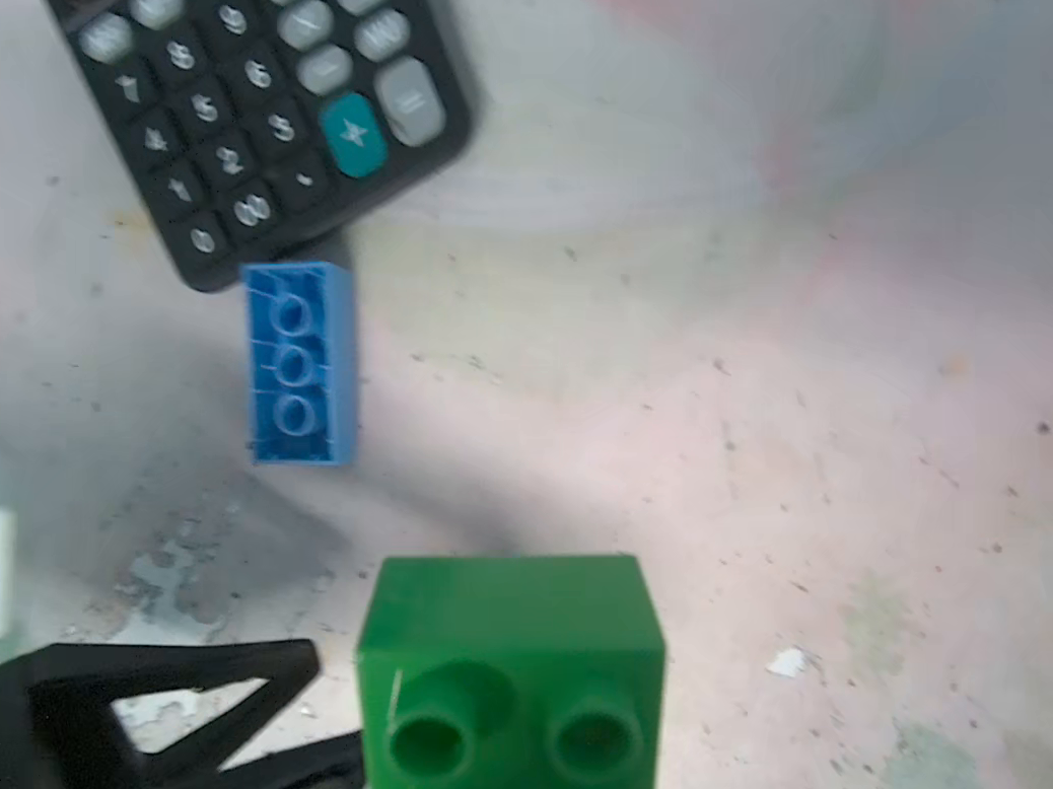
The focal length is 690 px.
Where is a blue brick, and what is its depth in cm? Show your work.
Position in the image: (295, 293)
Opposite edges: (252, 367), (355, 361)
Apparent size = √((355 - 252)² + (367 - 361)²) = 103 px
Real size ≈ 3.7 cm
Depth = focal length · real size / apparent size = 690 · 3.7 / 103 = 24.8 cm
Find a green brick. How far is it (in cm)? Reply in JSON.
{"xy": [511, 652], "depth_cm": 7.1}
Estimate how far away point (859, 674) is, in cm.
23.6
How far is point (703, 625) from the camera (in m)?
0.243
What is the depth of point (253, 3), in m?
0.226
